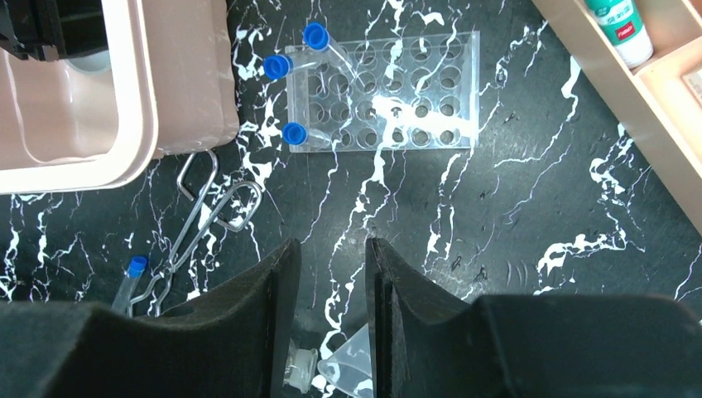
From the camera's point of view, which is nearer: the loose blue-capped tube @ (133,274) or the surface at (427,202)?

The surface at (427,202) is nearer the lens.

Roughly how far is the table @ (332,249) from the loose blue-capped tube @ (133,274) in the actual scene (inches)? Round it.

7 inches

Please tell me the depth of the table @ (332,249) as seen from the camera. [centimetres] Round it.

30 centimetres.

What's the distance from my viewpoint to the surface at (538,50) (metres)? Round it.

About 0.25 metres from the camera.

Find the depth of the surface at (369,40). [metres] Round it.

The depth is 0.27 metres.

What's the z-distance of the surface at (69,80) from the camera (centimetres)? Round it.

Its depth is about 32 centimetres.

